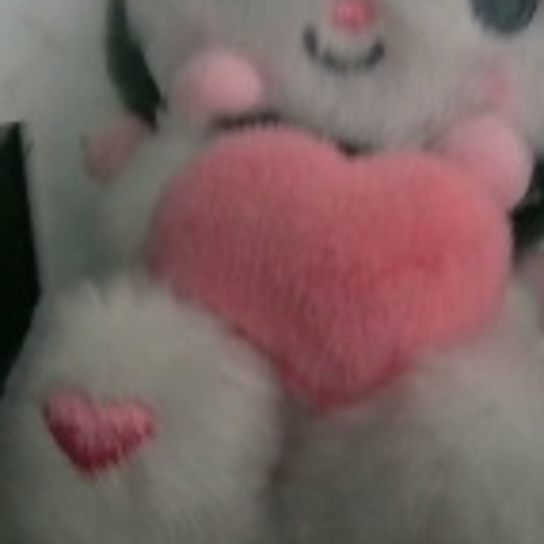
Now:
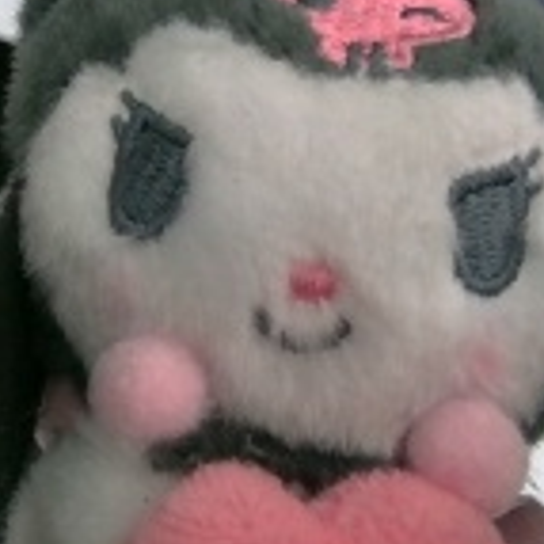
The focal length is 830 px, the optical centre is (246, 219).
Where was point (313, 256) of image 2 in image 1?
moved
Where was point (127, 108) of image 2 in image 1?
moved
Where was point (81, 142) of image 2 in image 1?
moved
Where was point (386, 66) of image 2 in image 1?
moved
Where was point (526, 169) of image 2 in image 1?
moved
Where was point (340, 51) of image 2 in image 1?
moved
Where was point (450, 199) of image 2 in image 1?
moved
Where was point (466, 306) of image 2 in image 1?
moved
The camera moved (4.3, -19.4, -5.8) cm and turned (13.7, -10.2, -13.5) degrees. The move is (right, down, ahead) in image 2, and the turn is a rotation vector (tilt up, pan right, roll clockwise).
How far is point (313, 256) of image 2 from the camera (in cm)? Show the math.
Match in image 1: it moved, so can't triangulate
Depth by eye ~ 7.8 cm
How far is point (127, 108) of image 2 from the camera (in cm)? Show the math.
Match in image 1: it moved, so can't triangulate
Depth by eye ~ 8.2 cm
